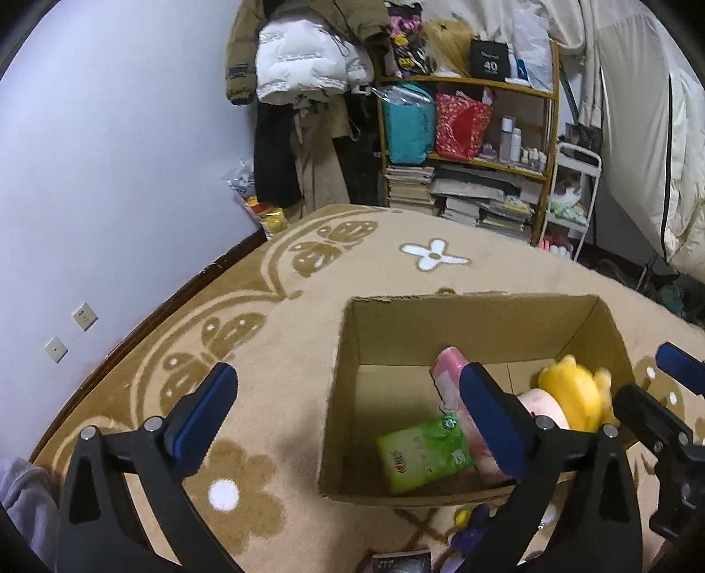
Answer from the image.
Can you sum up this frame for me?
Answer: A wrist or gripper camera looks down at an open cardboard box holding a green packet and some pink and yellow items on a patterned tan surface, with coats and a cluttered shelf behind.
what depth is the cluttered shelf @ x=467, y=146 at
Roughly is fine.
Answer: 33 in
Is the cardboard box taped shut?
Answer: No, it's open.
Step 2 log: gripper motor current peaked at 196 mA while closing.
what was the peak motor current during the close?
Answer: 196 mA
Is it the spot at pixel x=324, y=474 or the green tissue pack @ x=423, y=454 that's farther from the camera?
Answer: the green tissue pack @ x=423, y=454
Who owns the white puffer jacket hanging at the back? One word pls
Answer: Unknown
Which sits further from the lens, the spot at pixel x=289, y=402 or the open cardboard box @ x=441, y=318?
Answer: the spot at pixel x=289, y=402
How much distance separates the camera from the white cart @ x=569, y=194? Roughly is fine.
Answer: 29 in
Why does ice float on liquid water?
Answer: Ice is less dense than liquid water because its molecules form a more open structure when frozen.
